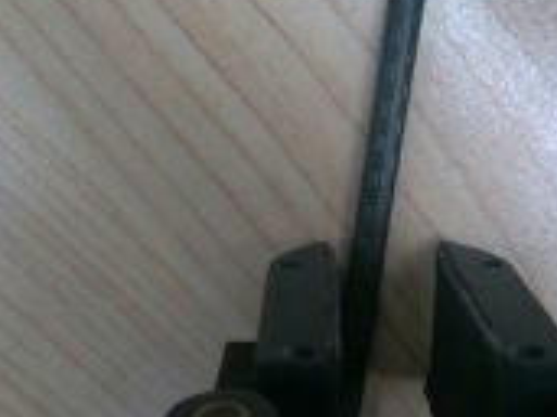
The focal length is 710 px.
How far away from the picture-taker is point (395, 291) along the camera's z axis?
0.106m

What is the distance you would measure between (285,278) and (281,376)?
0.015 metres

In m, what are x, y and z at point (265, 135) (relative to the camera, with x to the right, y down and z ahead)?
(-0.002, -0.011, 0.105)

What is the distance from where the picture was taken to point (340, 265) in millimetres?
108

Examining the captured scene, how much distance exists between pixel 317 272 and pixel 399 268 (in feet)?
0.085

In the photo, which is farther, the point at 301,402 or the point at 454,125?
the point at 454,125

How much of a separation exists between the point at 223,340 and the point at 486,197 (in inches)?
1.81

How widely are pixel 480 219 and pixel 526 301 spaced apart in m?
0.029

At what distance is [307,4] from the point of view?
0.102 meters

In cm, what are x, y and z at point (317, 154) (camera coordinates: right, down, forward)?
(0.6, -0.8, 10.5)

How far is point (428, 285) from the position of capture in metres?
0.105

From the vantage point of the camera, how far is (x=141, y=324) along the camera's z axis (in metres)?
0.111

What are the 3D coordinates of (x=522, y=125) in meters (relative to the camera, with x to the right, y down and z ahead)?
(0.036, -0.012, 0.102)

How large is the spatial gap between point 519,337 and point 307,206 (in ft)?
0.142

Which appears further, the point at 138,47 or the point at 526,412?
the point at 138,47

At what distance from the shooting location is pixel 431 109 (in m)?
0.103

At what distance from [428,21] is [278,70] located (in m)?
0.022

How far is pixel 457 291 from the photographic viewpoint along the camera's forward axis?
80 mm

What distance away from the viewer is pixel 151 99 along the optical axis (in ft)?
0.348

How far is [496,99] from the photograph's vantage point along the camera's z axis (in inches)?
4.01

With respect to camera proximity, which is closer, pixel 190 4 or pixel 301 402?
pixel 301 402
